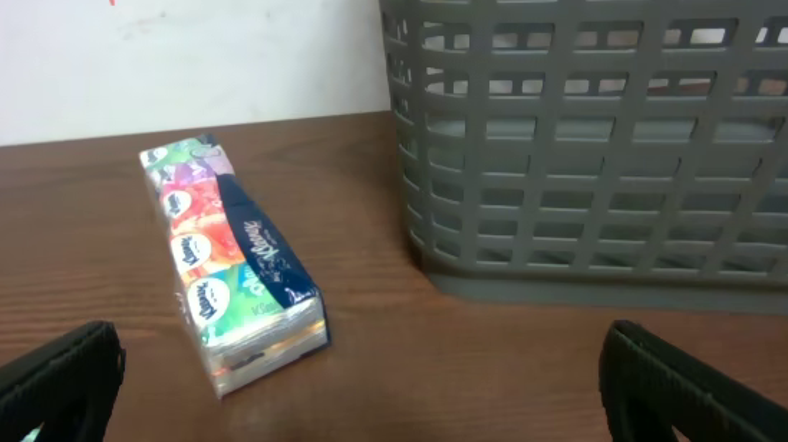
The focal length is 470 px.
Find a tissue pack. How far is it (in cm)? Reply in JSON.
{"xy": [231, 263], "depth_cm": 29.1}
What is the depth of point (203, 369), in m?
0.295
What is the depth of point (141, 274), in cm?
37.7
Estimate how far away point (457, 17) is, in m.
0.210
